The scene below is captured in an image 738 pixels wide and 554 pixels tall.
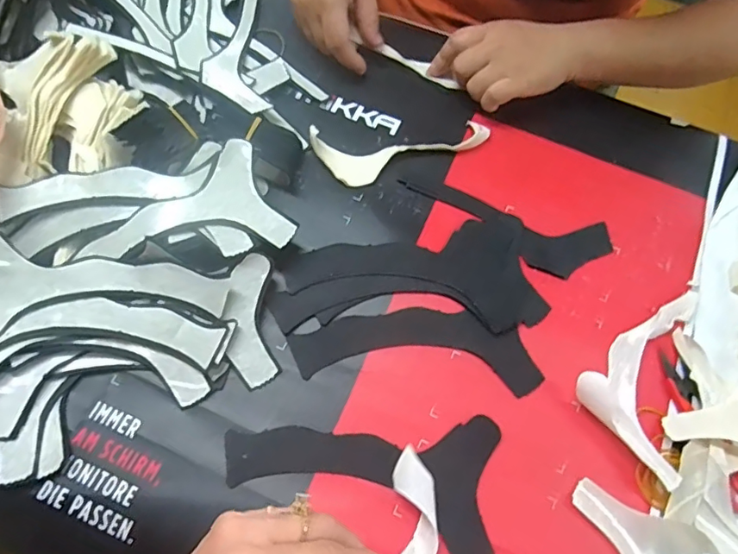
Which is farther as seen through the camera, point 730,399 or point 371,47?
point 371,47

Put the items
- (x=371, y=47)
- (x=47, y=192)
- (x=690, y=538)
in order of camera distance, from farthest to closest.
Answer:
(x=371, y=47)
(x=47, y=192)
(x=690, y=538)

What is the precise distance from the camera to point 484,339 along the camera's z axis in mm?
405

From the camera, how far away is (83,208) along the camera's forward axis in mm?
387

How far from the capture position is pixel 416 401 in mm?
387

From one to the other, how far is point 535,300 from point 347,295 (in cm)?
15.0

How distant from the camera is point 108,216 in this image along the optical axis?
1.270 feet

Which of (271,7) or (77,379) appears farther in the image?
(271,7)

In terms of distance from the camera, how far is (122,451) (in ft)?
1.180

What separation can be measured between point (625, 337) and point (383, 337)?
189mm

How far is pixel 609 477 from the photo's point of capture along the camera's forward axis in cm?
37.4

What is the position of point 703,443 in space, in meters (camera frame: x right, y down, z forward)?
(0.235, 0.117, 0.373)

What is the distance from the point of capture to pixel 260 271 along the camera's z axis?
393mm

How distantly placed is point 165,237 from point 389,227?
17.5 cm

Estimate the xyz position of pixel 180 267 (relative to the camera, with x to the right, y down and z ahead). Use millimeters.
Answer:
(-136, -7, 382)

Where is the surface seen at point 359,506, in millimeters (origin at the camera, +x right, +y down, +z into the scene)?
(-7, 154, 356)

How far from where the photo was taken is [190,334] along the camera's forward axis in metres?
0.376

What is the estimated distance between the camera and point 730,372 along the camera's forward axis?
0.406 meters

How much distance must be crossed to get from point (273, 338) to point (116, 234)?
136 millimetres

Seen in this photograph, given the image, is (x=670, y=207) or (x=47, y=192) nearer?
(x=47, y=192)

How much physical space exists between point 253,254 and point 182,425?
0.130 m

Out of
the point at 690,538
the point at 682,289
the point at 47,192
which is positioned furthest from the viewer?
the point at 682,289

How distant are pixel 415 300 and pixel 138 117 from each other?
248mm
